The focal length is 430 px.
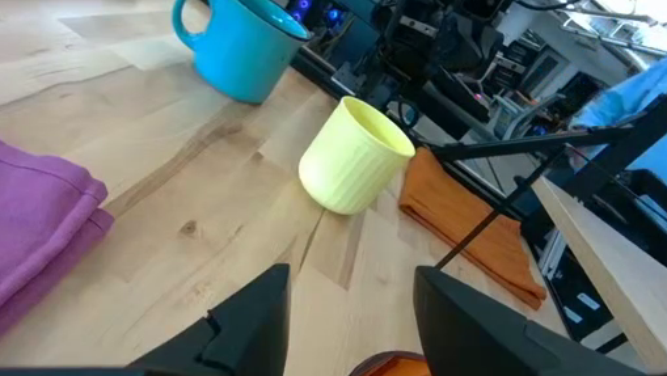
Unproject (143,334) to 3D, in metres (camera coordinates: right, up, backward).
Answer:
(-0.106, -0.081, -0.226)

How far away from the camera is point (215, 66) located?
49.4cm

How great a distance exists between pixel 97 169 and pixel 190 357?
0.278 m

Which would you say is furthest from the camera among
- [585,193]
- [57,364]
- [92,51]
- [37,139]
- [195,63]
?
[585,193]

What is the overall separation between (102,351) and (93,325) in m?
0.016

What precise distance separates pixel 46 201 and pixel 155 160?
10.5 centimetres

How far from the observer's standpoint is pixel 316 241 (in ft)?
1.234

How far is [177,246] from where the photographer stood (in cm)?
28.4

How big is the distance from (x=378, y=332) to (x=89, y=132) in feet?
0.891

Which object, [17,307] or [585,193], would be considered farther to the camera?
[585,193]

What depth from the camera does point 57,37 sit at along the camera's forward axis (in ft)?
1.249

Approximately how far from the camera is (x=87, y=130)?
1.033ft

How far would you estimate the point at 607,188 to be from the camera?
731 millimetres

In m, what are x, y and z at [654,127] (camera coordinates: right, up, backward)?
(0.486, 0.091, -0.664)

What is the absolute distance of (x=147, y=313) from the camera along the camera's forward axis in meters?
0.237

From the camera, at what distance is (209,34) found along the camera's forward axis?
1.599ft

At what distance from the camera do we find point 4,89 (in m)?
0.298

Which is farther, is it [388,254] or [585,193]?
[585,193]

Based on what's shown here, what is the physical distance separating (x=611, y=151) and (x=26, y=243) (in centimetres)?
79.4

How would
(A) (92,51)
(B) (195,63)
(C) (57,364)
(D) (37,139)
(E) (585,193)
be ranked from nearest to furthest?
(C) (57,364)
(D) (37,139)
(A) (92,51)
(B) (195,63)
(E) (585,193)

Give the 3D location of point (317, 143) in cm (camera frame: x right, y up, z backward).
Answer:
(-1.6, 4.4, -42.4)

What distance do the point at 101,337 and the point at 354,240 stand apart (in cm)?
24.6
